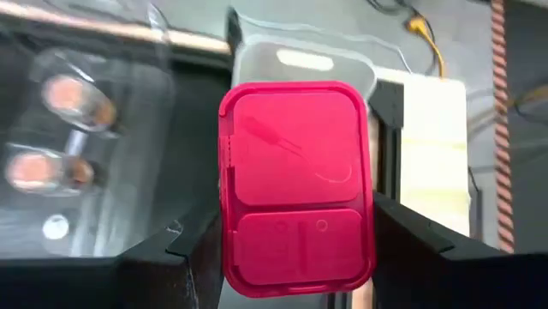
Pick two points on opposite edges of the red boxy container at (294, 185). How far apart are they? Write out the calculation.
True size ≈ 4.7 cm
Opposite edges: (220, 191), (371, 185)
Size in pixels = √((371 − 220)² + (191 − 185)²) = 151 px
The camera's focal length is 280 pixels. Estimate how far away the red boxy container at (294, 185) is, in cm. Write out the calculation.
Depth = focal length × true size / size in pixels = 280 × 4.7 / 151 = 8.7 cm
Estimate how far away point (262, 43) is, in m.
0.266
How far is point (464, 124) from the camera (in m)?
0.379
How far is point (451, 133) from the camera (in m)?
0.373
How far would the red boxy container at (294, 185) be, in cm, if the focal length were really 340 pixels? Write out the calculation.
Depth = focal length × true size / size in pixels = 340 × 4.7 / 151 = 10.6 cm
